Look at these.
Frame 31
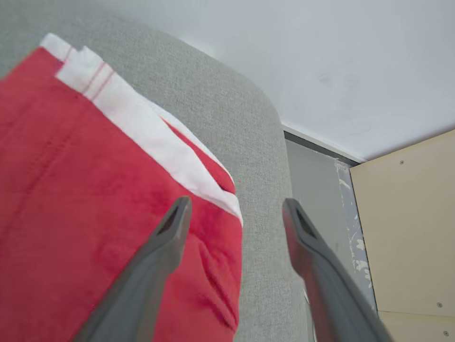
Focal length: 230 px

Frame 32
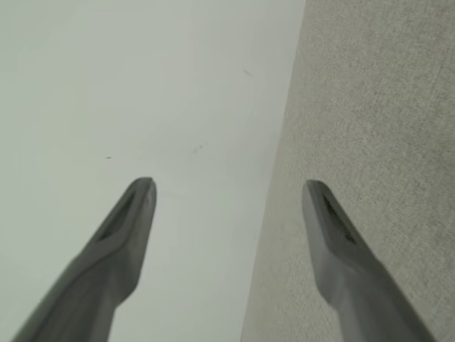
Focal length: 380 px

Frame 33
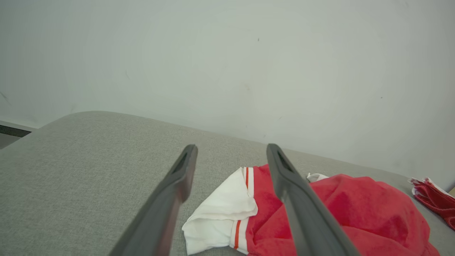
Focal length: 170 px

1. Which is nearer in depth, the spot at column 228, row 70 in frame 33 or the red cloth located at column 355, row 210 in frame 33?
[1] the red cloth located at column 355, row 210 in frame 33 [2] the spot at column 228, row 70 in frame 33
[1] the red cloth located at column 355, row 210 in frame 33
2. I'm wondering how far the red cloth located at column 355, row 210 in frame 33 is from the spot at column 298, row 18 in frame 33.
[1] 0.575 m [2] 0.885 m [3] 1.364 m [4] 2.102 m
[1] 0.575 m
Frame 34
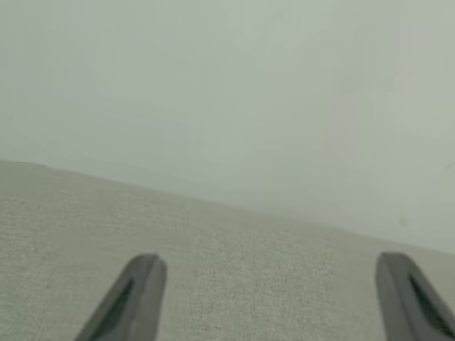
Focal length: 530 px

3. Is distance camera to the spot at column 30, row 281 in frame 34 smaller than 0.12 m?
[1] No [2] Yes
[1] No
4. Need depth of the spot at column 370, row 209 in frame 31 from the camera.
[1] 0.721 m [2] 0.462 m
[1] 0.721 m
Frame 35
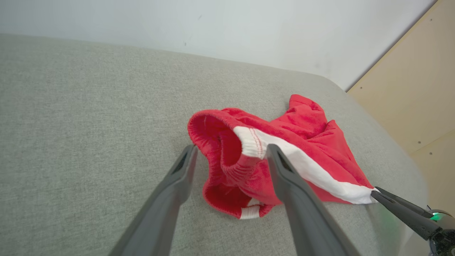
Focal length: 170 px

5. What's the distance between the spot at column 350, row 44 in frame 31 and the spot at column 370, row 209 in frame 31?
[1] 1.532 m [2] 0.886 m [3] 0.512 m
[3] 0.512 m
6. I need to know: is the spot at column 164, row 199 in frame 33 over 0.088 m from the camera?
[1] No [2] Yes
[1] No
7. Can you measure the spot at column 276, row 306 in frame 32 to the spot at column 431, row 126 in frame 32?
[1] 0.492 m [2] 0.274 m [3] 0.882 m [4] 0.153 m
[2] 0.274 m
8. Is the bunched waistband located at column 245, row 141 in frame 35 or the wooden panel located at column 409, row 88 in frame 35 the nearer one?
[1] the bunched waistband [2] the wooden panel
[1] the bunched waistband
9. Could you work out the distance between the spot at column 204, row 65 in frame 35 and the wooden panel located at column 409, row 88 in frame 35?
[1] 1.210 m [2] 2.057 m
[1] 1.210 m
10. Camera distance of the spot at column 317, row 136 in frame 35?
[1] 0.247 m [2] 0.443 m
[1] 0.247 m
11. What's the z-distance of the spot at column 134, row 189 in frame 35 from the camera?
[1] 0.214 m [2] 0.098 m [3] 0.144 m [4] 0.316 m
[3] 0.144 m
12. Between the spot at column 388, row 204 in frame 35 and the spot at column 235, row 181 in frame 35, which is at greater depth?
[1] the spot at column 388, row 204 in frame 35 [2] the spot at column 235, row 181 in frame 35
[1] the spot at column 388, row 204 in frame 35
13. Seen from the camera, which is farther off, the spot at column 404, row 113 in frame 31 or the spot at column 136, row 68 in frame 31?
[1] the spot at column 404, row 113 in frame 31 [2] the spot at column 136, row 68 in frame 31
[1] the spot at column 404, row 113 in frame 31
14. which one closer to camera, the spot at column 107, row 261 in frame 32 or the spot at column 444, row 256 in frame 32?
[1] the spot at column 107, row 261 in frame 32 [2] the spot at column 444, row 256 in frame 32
[1] the spot at column 107, row 261 in frame 32
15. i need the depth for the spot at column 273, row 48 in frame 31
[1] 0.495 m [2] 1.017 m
[1] 0.495 m
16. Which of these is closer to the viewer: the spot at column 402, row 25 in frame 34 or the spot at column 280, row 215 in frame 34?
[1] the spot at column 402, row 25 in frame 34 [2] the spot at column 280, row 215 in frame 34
[1] the spot at column 402, row 25 in frame 34
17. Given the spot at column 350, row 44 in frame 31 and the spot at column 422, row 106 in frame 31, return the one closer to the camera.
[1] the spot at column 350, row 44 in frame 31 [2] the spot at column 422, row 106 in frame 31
[1] the spot at column 350, row 44 in frame 31
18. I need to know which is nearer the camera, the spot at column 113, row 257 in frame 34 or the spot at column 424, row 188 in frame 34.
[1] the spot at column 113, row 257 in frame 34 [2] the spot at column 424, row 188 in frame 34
[1] the spot at column 113, row 257 in frame 34
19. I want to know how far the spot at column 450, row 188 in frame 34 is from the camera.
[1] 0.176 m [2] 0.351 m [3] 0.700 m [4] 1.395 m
[3] 0.700 m
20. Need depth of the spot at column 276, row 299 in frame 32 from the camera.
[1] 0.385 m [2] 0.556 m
[1] 0.385 m
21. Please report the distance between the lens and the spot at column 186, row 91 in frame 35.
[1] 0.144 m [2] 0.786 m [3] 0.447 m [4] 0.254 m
[4] 0.254 m
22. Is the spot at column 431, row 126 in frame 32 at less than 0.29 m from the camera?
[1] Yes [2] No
[1] Yes
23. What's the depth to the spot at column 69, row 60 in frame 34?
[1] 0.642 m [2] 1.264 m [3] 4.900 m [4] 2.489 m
[1] 0.642 m
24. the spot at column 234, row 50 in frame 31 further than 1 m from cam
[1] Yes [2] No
[2] No
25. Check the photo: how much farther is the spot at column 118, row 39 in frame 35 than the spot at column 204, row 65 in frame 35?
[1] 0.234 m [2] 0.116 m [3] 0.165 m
[3] 0.165 m
